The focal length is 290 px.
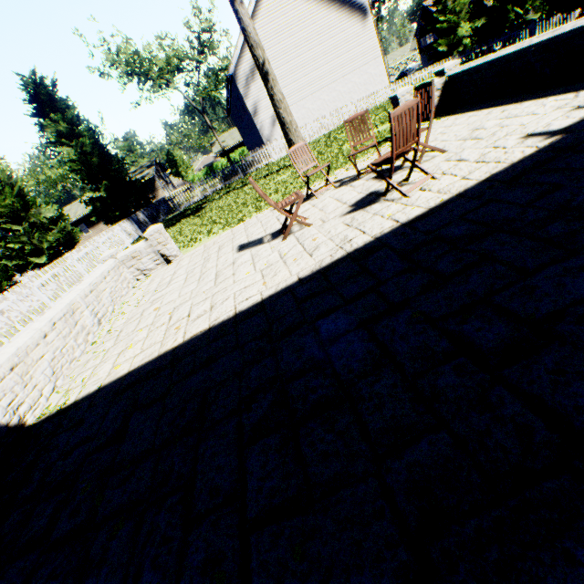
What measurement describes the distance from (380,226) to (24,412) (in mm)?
5154

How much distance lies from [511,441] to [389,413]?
568 mm

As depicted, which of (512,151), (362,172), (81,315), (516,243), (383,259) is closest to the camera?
(516,243)

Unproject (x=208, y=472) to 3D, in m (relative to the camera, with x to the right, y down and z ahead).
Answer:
(-0.55, 1.19, 1.93)

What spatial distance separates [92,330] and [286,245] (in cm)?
405

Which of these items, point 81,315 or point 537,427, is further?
point 81,315

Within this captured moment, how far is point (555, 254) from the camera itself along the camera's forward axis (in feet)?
6.88

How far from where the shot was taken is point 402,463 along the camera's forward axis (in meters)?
1.45

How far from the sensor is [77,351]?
4.97 metres

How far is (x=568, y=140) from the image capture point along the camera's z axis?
3.40 metres

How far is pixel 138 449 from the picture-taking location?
2.42m

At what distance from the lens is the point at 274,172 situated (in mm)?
15117

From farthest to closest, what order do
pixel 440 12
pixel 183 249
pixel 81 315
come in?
pixel 440 12, pixel 183 249, pixel 81 315

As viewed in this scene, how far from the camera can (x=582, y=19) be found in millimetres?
4617

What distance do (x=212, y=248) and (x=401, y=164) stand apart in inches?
180

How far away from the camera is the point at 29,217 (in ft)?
73.7

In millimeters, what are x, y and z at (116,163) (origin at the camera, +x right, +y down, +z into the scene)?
(-14334, -10462, 23828)

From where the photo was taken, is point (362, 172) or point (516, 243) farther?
point (362, 172)

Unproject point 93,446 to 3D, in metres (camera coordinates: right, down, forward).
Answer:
(-1.86, 1.45, 2.74)

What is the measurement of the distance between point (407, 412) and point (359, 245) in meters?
2.39

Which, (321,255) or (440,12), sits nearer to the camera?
(321,255)

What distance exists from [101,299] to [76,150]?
21417 mm

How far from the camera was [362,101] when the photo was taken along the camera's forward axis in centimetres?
2008
